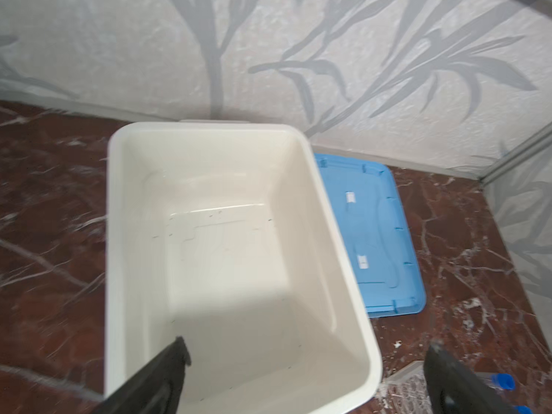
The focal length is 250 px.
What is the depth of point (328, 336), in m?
0.327
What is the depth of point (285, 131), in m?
0.353
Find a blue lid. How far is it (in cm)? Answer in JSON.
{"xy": [360, 185], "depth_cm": 58.6}
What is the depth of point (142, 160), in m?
0.305
